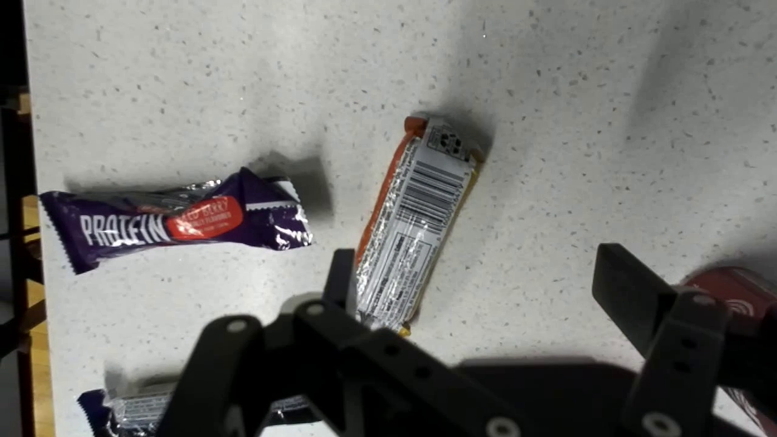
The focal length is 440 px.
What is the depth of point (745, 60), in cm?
21.6
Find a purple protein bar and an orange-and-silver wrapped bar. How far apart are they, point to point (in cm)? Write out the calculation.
Purple protein bar: pixel (176, 221), depth ≈ 21.9 cm
Orange-and-silver wrapped bar: pixel (413, 219), depth ≈ 22.3 cm
Gap across the image ≈ 11.7 cm
Depth gap = 22.3 − 21.9 = 0.4 cm
Distance = √(gap across the image² + depth gap²) = √(11.7² + 0.4²) = 11.7 cm
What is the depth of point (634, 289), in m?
0.132
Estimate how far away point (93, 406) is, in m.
0.284
